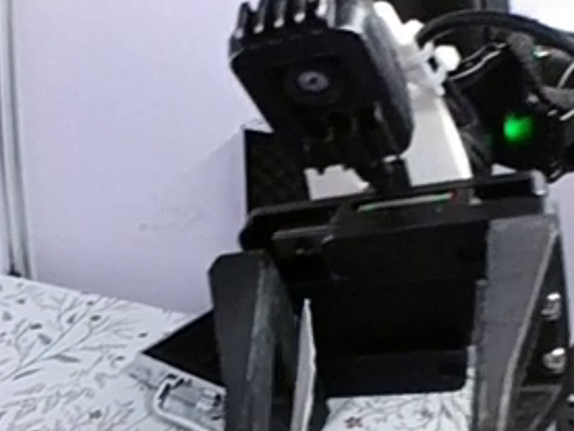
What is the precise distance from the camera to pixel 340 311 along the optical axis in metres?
0.232

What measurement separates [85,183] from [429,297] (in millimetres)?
777

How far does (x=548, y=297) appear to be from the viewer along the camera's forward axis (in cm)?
17.6

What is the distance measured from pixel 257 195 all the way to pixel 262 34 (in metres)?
0.645

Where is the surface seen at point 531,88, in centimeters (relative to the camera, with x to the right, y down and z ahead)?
(10.3, -5.4, 28.4)

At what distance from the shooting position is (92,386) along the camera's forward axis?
69.3 cm

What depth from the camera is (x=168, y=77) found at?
836mm

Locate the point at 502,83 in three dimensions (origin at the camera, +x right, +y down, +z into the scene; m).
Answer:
(0.091, -0.056, 0.287)

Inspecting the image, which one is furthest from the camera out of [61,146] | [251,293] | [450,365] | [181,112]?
[61,146]

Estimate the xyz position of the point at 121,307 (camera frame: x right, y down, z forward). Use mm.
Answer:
(-206, 114, 857)

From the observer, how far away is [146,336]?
0.799m

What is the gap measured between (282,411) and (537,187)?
0.103 m

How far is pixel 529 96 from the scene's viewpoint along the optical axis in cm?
28.5

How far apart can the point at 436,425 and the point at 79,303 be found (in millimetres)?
469

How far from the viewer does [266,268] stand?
0.210 meters

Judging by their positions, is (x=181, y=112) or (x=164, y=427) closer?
(x=164, y=427)

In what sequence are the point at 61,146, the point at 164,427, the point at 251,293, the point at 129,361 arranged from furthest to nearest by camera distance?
the point at 61,146, the point at 129,361, the point at 164,427, the point at 251,293

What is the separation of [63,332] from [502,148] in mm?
633

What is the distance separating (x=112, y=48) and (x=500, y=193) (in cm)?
72.5

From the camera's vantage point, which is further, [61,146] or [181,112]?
[61,146]

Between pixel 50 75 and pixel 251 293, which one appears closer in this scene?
pixel 251 293

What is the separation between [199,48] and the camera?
2.667 feet

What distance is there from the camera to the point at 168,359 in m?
0.697
